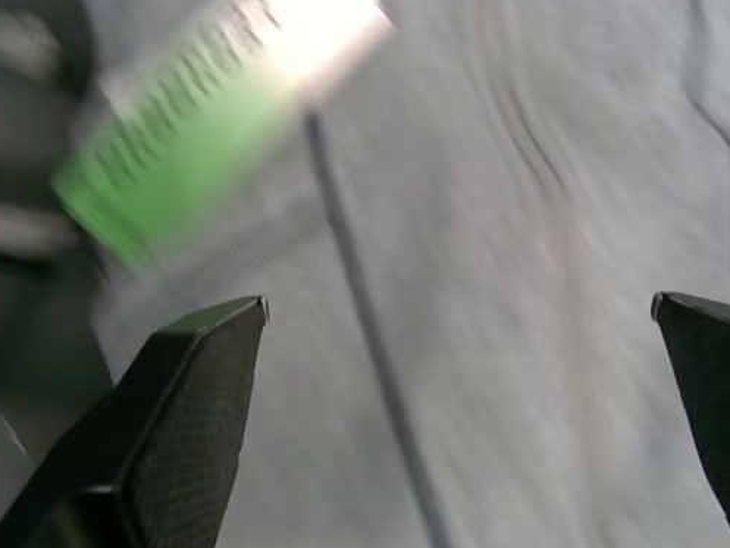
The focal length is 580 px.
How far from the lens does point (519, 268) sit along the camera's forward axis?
0.202m

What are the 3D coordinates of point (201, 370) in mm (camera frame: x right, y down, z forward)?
(-21, 12, 76)

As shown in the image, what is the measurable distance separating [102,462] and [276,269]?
0.150m

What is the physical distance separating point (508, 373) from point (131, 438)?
0.151 meters

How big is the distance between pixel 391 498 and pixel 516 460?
0.138 ft

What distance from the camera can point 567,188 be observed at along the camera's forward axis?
0.214 meters

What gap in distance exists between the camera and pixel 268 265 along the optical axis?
0.684ft

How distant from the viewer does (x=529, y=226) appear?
20.7 centimetres

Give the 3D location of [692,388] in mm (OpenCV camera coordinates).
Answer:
(52, 18, 89)

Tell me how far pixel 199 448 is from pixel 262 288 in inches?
5.28

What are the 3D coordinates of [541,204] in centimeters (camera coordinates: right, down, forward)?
(6.5, -2.6, 21.0)

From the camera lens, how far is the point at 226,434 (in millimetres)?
86

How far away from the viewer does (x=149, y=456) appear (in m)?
0.062

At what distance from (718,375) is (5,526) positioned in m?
0.088

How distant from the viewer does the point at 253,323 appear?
10.0cm

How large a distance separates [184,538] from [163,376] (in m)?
0.019

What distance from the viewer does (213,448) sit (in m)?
0.080

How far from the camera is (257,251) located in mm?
210
